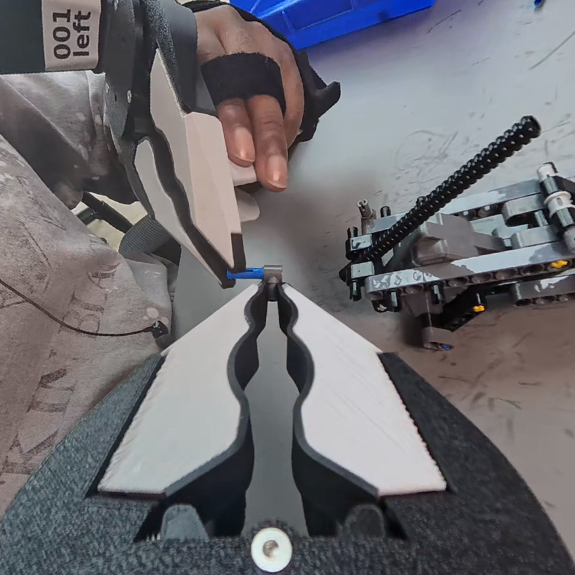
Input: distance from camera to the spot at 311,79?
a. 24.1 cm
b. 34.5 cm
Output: a. 24.1 cm
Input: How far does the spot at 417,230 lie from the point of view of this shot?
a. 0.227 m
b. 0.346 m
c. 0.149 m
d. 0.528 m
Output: c. 0.149 m
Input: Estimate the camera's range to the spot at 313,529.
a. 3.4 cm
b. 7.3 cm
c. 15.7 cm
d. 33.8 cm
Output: c. 15.7 cm
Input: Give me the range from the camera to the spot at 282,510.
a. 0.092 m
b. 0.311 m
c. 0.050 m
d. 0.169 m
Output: d. 0.169 m
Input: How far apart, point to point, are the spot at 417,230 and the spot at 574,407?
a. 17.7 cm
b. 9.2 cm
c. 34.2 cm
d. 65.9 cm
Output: b. 9.2 cm
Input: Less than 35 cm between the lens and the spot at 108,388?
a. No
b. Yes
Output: b. Yes
